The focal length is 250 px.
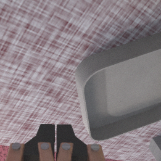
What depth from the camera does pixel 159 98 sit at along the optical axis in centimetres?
39.7

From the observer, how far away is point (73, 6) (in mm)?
242

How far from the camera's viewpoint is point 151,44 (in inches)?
11.51

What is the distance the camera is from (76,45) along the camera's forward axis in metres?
0.274

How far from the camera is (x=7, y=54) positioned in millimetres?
250

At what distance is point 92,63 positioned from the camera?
28.3cm

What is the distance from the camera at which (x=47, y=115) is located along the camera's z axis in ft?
1.105

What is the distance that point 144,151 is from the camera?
515 millimetres
